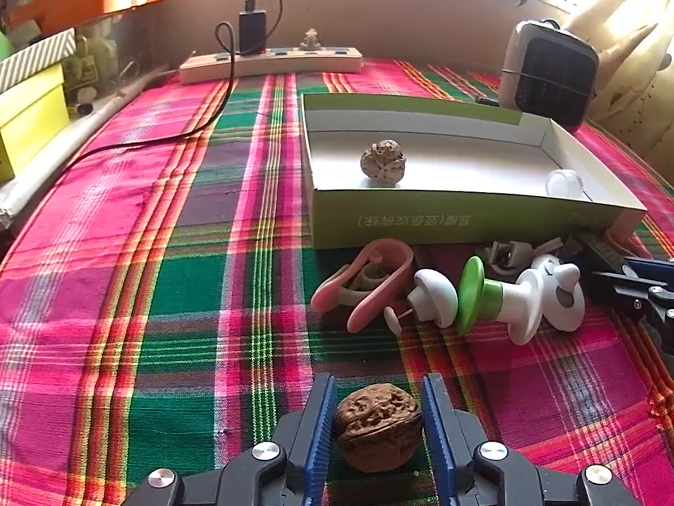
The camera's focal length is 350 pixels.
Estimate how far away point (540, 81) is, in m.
0.32
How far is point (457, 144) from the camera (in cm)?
27.9
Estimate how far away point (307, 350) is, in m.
0.14
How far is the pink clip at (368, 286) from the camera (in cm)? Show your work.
Actual span ≈ 2.4 cm
Endpoints: (349, 264), (386, 306)
Span in pixels = √((386 - 349)² + (306 - 264)²) = 56 px
Distance from the camera = focal length × actual span / span in pixels = 350 × 2.4 / 56 = 15.0 cm
